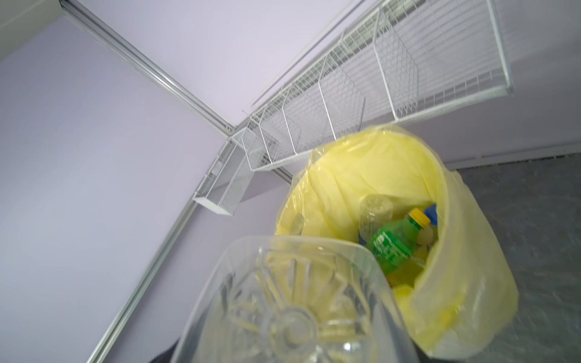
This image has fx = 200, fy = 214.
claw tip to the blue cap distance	34.9 cm
